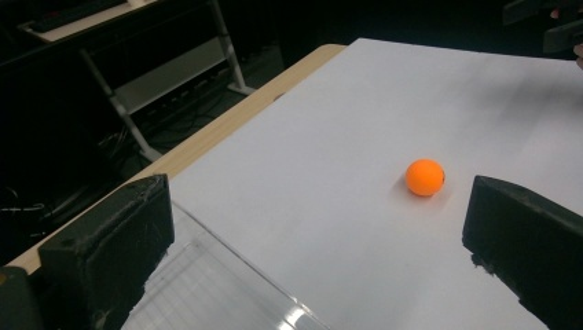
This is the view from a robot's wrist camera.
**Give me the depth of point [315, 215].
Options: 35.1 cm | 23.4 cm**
35.1 cm

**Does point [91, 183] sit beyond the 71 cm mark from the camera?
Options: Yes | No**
Yes

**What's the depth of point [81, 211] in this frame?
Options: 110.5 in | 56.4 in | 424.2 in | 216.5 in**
56.4 in

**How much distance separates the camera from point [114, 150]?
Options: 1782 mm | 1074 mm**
1782 mm

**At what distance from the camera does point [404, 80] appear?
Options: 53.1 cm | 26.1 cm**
53.1 cm

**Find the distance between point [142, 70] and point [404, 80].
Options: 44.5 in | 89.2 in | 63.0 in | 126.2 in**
63.0 in

